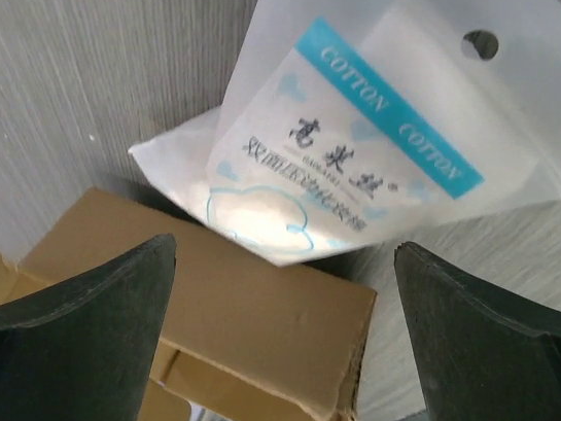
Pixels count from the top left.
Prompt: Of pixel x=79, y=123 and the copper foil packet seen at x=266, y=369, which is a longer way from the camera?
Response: This photo doesn't show any copper foil packet.

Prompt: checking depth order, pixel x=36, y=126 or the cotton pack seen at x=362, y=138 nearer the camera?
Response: The cotton pack seen at x=362, y=138.

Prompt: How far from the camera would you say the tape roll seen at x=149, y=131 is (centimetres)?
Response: No tape roll in view, so I can't say.

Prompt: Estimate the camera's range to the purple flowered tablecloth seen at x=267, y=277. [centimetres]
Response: This image doesn't seem to have a purple flowered tablecloth in it.

